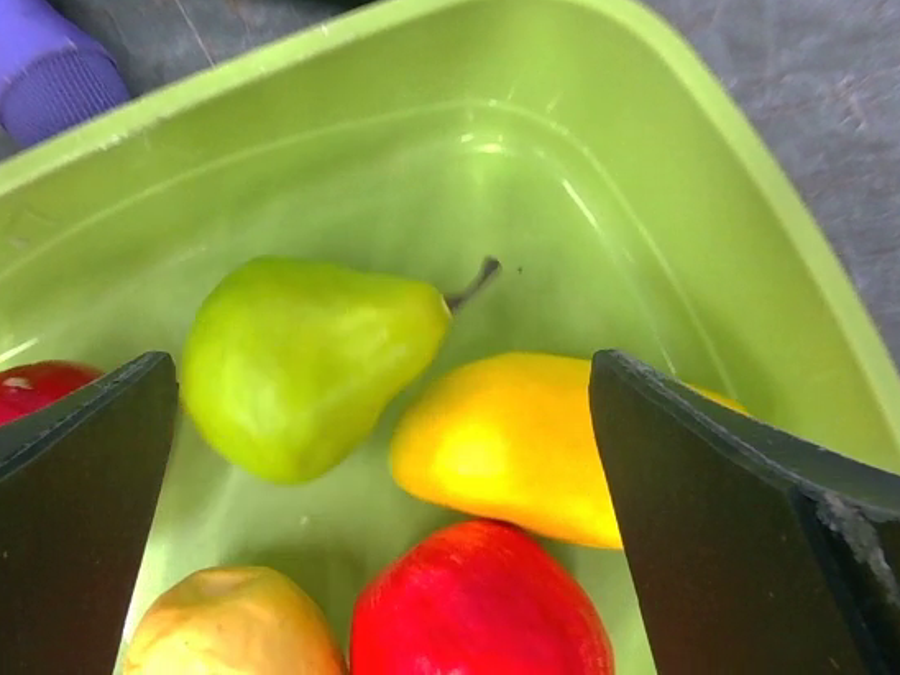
<question>What's the lateral misalignment of the green pear-shaped fruit at (x=317, y=334) relative to the jaws?</question>
<answer>Left: 2.0cm</answer>
<question>Tell me how much farther the gripper must advance to line up with the green pear-shaped fruit at (x=317, y=334).</question>
<answer>4.0cm</answer>
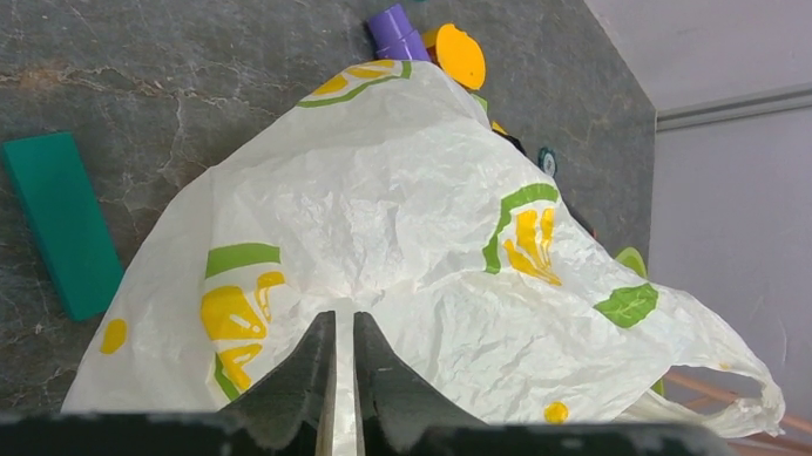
<question>What's the lateral misalignment of the teal block at (x=51, y=181) relative to the jaws?</question>
<answer>Left: 11.7cm</answer>
<question>Tell me how much farther the gripper must advance to line up with the teal block at (x=51, y=181).</question>
<answer>7.2cm</answer>
